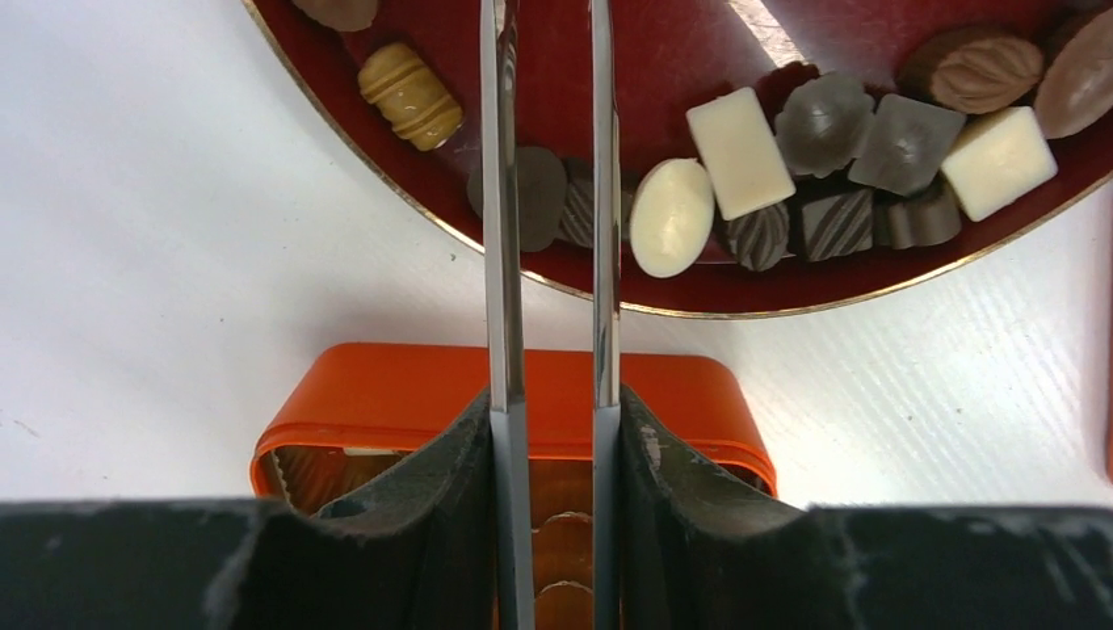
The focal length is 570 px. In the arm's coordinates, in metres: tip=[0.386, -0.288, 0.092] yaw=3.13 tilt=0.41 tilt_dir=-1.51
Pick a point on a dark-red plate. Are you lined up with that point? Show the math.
Dark-red plate: pixel (697, 46)
Spot straight below the gripper: (565, 273)
Offset right in the picture ≈ 0.041 m
Offset up in the picture ≈ 0.079 m
Picture right, in the arm's axes = (cos(yaw), sin(yaw)) = (cos(3.13), sin(3.13)) = (-1.000, 0.012)
Picture up, in the arm's axes = (-sin(yaw), cos(yaw)) = (-0.012, -1.000)
Move = offset right * picture right + offset up * picture up = 0.041 * (-1.000, 0.012) + 0.079 * (-0.012, -1.000) = (-0.042, -0.079) m
Target = tip + move = (0.386, -0.288) + (-0.042, -0.079) = (0.344, -0.367) m
Distance to move = sqrt((-0.042)^2 + (-0.079)^2) = 0.089 m
Lined up (within 0.02 m)? 0.089 >= 0.02, so no
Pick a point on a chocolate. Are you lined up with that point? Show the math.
Chocolate: pixel (971, 71)
Spot straight below the gripper: (565, 273)
Offset right in the picture ≈ 0.120 m
Offset up in the picture ≈ 0.073 m
Picture right, in the arm's axes = (cos(yaw), sin(yaw)) = (cos(3.13), sin(3.13)) = (-1.000, 0.012)
Picture up, in the arm's axes = (-sin(yaw), cos(yaw)) = (-0.012, -1.000)
Move = offset right * picture right + offset up * picture up = 0.120 * (-1.000, 0.012) + 0.073 * (-0.012, -1.000) = (-0.121, -0.072) m
Target = tip + move = (0.386, -0.288) + (-0.121, -0.072) = (0.265, -0.360) m
Distance to move = sqrt((-0.121)^2 + (-0.072)^2) = 0.141 m
Lined up (within 0.02 m)? 0.141 >= 0.02, so no
